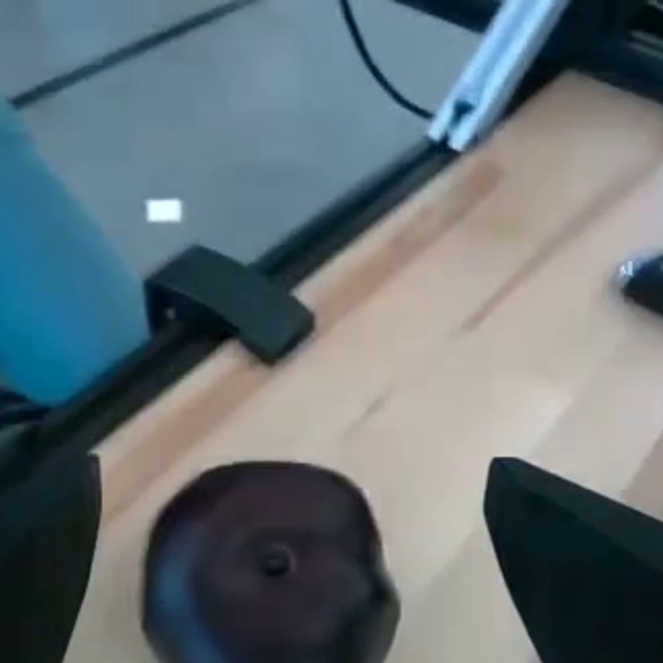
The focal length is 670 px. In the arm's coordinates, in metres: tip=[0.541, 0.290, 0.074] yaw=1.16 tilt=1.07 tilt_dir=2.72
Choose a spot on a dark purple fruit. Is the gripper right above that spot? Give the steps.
Dark purple fruit: pixel (270, 604)
Going straight down, the gripper lands at: (288, 555)
Offset right in the picture: about -0.004 m
Offset up in the picture: about -0.009 m
Picture right, in the arm's axes = (cos(yaw), sin(yaw)) = (cos(1.16), sin(1.16)) = (0.399, 0.917)
Picture up, in the arm's axes = (-sin(yaw), cos(yaw)) = (-0.917, 0.399)
Move = offset right * picture right + offset up * picture up = -0.004 * (0.399, 0.917) + (-0.009) * (-0.917, 0.399) = (0.007, -0.007) m
Goal = tip + move = (0.541, 0.290) + (0.007, -0.007) = (0.548, 0.283) m
Distance to move = sqrt(0.007^2 + (-0.007)^2) = 0.010 m
Lined up (within 0.02 m)? 0.010 < 0.02, so yes
